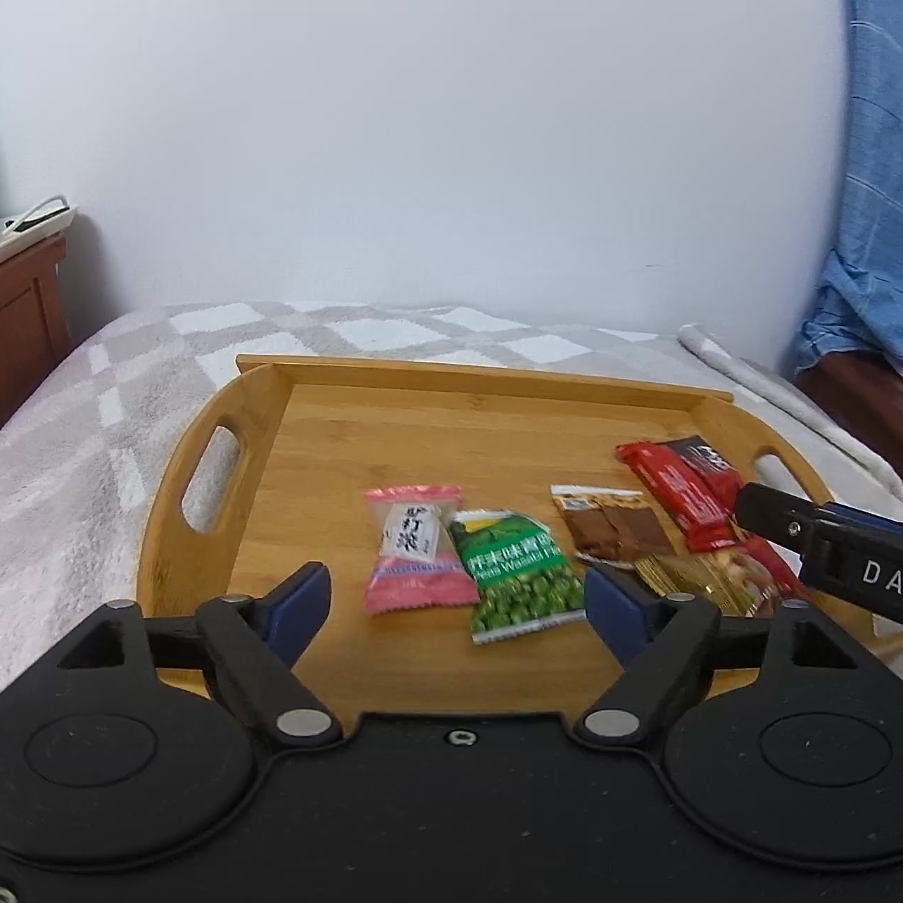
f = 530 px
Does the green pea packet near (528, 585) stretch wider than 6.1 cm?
No.
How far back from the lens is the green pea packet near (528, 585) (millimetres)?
208 mm.
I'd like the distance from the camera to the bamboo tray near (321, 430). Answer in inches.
12.2 in.
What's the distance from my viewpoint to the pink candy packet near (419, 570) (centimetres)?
20.9 cm.
